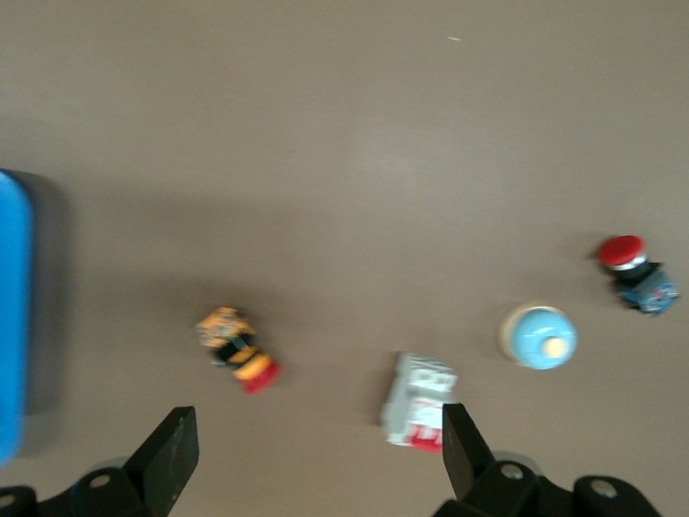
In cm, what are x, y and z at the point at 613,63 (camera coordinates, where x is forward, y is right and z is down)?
(37.8, 24.4, -18.1)

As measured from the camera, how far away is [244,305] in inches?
15.16

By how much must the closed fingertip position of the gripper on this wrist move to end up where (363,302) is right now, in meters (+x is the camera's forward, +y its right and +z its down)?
(0.232, 0.026, -0.020)

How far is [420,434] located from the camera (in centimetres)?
35.2

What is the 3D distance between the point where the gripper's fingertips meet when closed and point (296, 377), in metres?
0.247

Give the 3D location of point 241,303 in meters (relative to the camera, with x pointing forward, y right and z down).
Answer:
(0.384, -0.097, 0.040)

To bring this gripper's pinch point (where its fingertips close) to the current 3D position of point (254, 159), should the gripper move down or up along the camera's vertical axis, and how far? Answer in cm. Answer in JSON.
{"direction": "up", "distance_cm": 14.7}

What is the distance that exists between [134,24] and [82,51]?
0.155ft

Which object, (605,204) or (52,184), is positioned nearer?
(52,184)

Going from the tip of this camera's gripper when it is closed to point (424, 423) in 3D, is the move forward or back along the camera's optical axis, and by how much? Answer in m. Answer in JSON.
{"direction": "forward", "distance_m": 0.188}

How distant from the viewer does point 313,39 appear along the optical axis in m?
0.351

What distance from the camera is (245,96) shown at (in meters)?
0.354

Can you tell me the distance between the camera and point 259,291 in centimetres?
38.4

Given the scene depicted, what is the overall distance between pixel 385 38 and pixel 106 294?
0.334 m

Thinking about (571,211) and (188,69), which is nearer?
(188,69)

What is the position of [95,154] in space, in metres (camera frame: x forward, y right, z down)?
(0.350, -0.213, -0.089)

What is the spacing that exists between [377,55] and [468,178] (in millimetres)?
136

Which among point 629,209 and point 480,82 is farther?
point 629,209

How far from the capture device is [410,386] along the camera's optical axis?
369 mm

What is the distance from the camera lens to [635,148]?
39.4 cm

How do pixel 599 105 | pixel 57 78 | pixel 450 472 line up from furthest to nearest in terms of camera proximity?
pixel 599 105, pixel 57 78, pixel 450 472

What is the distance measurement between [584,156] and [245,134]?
313mm

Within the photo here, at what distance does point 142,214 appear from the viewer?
362mm

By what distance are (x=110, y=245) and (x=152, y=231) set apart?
0.039 m

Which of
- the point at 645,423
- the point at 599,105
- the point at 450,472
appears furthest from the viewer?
the point at 645,423

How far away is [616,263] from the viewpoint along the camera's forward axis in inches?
15.22

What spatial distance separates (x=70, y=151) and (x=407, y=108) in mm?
290
